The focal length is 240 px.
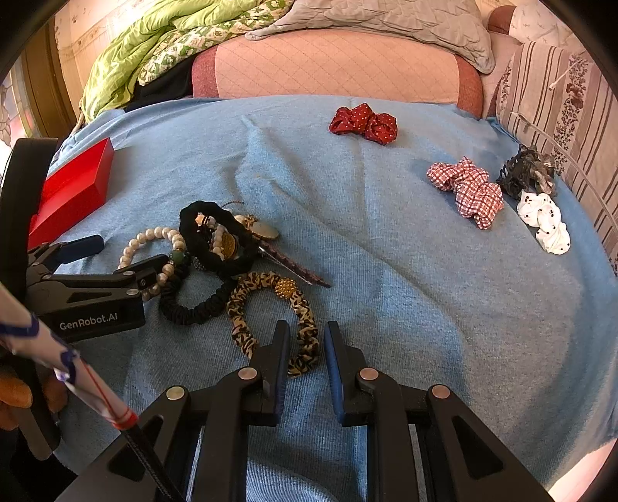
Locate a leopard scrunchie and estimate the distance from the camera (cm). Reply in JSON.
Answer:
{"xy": [270, 309], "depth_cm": 13.9}

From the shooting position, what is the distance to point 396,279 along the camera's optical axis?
13.8 centimetres

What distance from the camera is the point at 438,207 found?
0.194 meters

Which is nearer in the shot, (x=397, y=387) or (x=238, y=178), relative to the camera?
(x=397, y=387)

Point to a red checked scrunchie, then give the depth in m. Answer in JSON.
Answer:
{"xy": [467, 189], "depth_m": 0.171}

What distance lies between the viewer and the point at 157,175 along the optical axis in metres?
0.243

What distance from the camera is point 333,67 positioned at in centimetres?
40.8

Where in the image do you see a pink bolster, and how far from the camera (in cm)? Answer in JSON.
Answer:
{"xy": [336, 66], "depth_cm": 40.5}

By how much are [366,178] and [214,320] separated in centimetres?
18.8

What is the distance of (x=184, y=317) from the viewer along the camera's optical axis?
126 mm

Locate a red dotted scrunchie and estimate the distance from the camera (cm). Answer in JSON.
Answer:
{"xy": [365, 124], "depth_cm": 25.3}

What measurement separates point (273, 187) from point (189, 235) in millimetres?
103

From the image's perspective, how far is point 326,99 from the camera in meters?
0.391

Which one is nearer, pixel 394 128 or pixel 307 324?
pixel 307 324

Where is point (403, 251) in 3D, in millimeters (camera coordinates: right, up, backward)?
(72, 11, -164)

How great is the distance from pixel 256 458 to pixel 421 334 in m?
0.112

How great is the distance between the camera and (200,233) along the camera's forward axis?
161 millimetres

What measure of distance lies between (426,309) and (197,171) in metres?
0.263

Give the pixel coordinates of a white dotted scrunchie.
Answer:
(545,220)

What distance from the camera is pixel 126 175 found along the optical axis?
0.257 metres

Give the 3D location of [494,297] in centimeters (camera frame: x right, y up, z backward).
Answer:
(14.2, -2.3, -13.4)

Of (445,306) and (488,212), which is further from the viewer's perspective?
(488,212)
